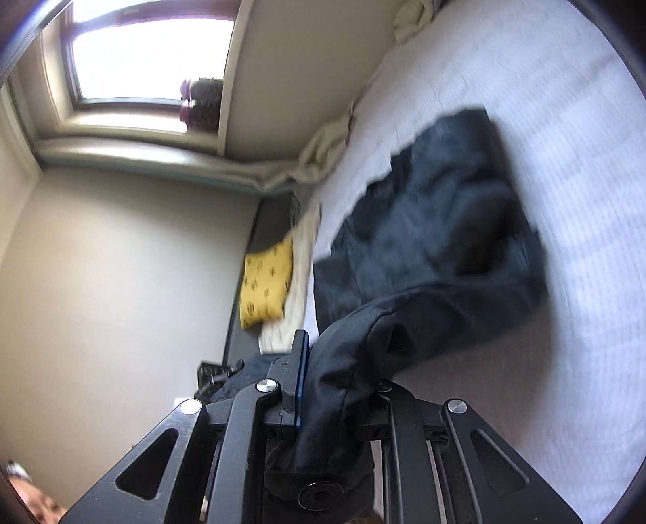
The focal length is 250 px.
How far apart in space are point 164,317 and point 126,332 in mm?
241

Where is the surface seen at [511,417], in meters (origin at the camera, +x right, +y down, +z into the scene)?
(0.178, 0.132, 0.150)

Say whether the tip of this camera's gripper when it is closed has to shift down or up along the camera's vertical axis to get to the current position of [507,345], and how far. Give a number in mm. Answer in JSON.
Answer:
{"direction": "down", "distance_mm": 31}

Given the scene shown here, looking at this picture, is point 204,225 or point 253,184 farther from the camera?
point 204,225

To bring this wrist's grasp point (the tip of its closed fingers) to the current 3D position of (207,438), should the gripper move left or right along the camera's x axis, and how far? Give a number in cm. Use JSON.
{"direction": "left", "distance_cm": 3.5}

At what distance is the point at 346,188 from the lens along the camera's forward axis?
710 mm

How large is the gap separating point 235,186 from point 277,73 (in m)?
0.599

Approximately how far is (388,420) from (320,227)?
0.861 metres

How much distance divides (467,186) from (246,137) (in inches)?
43.60

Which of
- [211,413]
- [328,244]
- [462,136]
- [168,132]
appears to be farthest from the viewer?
[168,132]

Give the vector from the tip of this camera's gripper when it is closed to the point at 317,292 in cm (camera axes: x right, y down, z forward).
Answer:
(-0.5, 0.1, 42.6)

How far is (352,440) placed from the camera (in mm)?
73

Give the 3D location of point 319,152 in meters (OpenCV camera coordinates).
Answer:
(0.000, -0.503, 0.925)

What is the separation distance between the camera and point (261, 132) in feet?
3.238

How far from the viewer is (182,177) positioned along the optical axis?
3.714 ft

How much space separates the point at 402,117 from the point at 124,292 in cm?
138.1

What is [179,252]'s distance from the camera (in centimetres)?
115.2

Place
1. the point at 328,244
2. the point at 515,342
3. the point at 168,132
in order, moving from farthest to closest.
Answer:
1. the point at 168,132
2. the point at 328,244
3. the point at 515,342

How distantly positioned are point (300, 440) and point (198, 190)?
58.96 inches

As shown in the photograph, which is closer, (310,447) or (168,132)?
(310,447)

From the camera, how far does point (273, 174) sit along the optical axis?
109.3cm

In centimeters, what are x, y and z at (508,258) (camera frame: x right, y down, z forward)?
(15.7, -1.4, 16.3)

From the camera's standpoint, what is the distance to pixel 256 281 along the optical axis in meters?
1.063

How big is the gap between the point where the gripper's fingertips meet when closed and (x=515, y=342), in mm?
189

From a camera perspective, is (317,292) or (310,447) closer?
(310,447)

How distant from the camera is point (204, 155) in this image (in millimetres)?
1058

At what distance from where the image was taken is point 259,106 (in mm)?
850
